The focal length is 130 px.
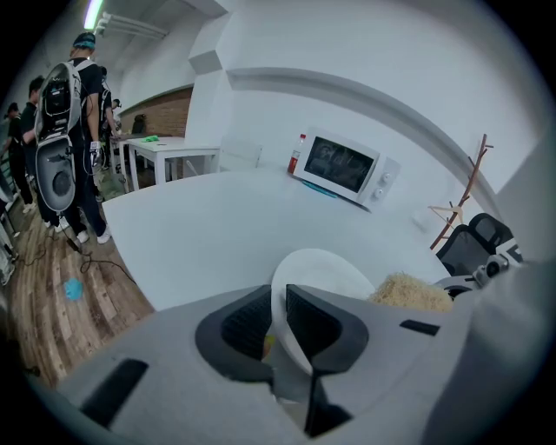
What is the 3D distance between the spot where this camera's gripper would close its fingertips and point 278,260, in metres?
0.05

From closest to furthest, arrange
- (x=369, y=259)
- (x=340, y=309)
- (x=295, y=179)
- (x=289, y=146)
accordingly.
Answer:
(x=340, y=309), (x=369, y=259), (x=295, y=179), (x=289, y=146)

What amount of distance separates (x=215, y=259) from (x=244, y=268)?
0.114ft

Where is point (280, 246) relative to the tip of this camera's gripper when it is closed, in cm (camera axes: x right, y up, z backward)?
(-0.5, 1.8, -7.5)

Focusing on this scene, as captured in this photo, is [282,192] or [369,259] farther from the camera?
[282,192]

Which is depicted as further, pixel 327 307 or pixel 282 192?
pixel 282 192

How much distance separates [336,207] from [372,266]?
265 millimetres

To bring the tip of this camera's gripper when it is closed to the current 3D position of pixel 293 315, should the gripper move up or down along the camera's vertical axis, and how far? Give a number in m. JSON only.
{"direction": "down", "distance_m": 0.024}

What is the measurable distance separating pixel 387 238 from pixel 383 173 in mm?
292

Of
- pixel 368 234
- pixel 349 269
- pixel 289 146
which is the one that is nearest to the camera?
pixel 349 269

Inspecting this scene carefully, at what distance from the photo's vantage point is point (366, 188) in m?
0.49

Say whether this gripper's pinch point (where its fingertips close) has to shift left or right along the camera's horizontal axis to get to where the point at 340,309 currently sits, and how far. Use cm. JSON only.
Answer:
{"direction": "right", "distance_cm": 2.9}

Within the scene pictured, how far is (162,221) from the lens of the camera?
0.505 feet

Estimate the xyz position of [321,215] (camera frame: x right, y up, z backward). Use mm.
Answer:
(108, 15, -320)

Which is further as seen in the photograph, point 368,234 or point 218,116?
point 218,116

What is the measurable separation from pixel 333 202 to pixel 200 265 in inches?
18.00

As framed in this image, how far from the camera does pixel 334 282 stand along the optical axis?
0.15m

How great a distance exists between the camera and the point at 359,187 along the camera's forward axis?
1.672 ft

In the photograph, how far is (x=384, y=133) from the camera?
0.67 metres

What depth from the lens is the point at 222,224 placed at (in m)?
0.19

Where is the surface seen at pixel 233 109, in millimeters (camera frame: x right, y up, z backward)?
(-428, 1074, -995)

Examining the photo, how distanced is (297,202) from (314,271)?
9.23 inches

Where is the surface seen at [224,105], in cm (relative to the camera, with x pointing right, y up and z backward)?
(-50.5, 110.2, -94.8)

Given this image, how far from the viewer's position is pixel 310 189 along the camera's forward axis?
0.54 m

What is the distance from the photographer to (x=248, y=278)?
5.05 inches

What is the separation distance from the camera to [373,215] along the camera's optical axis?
1.650 feet

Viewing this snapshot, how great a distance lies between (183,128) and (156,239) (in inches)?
80.46
